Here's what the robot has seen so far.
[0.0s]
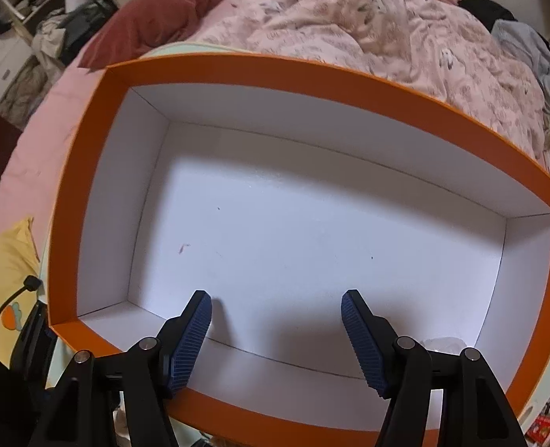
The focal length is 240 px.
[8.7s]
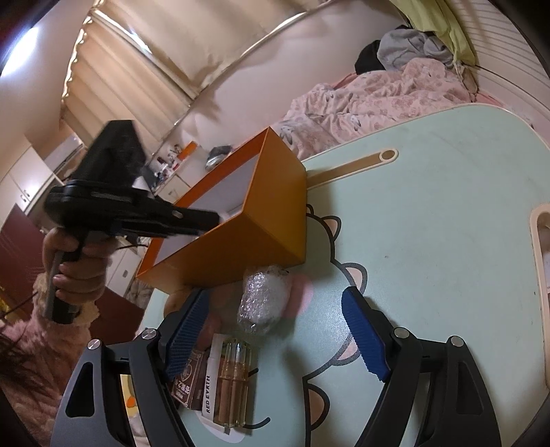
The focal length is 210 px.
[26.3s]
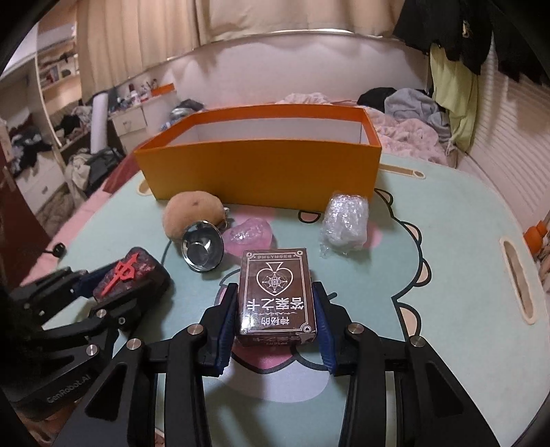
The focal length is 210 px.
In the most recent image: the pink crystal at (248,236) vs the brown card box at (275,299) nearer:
The brown card box
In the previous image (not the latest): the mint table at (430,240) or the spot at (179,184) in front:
The mint table at (430,240)
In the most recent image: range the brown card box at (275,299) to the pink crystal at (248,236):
6.2 cm
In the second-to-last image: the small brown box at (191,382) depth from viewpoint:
13.2 cm
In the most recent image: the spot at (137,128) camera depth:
116.1 cm
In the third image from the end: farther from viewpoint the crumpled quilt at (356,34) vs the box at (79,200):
The crumpled quilt
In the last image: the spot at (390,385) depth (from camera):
8.0 cm
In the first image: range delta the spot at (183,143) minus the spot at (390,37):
-21.5 cm
